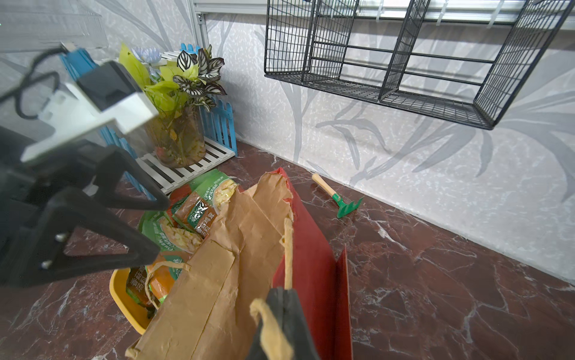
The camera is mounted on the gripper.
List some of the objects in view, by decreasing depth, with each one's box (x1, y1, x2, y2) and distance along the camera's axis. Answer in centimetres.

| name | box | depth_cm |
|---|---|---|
| glass vase | [146, 106, 205, 168] | 58.4 |
| green hand rake | [312, 173, 364, 218] | 51.1 |
| green leafy plant | [119, 44, 226, 118] | 46.6 |
| green snack packet | [188, 169, 237, 214] | 40.7 |
| yellow plastic basket | [109, 268, 151, 334] | 28.6 |

